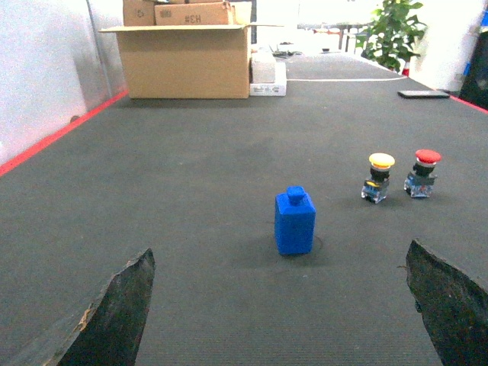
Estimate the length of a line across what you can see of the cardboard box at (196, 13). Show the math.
Real span ≈ 26.4 cm
Opposite edges: (155, 14), (232, 13)
Span in the image = √((232 − 155)² + (14 − 13)²) = 77 px
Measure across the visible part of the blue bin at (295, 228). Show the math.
Real span ≈ 9.4 cm
Opposite edges: (295, 186), (295, 253)
Span in the image = 253 − 186 = 67 px
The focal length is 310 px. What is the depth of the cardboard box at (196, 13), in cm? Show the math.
Distance from the camera = focal length × real span / span in the image = 310 × 26.4 / 77 = 106.3 cm
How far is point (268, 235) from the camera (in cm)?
46.1
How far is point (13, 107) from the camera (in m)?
0.752
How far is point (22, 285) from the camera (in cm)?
38.7
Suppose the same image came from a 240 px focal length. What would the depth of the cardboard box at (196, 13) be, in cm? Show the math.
Distance from the camera = focal length × real span / span in the image = 240 × 26.4 / 77 = 82.3 cm
